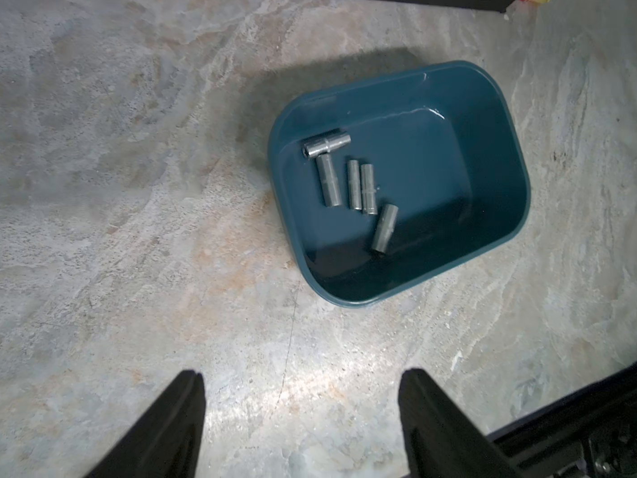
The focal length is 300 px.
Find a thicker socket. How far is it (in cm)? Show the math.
Pixel: (369, 188)
Edge pixels: (365, 164), (370, 214)
Apparent size = sqrt((370 - 365)^2 + (214 - 164)^2) = 50 px
True size ≈ 4.8 cm
Depth = focal length * true size / apparent size = 300 * 4.8 / 50 = 28.8 cm
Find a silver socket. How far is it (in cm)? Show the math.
Pixel: (384, 231)
Edge pixels: (377, 251), (392, 204)
Apparent size = sqrt((392 - 377)^2 + (251 - 204)^2) = 49 px
True size ≈ 4.7 cm
Depth = focal length * true size / apparent size = 300 * 4.7 / 49 = 28.8 cm
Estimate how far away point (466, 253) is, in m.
0.269
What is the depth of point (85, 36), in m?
0.257
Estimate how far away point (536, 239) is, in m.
0.374
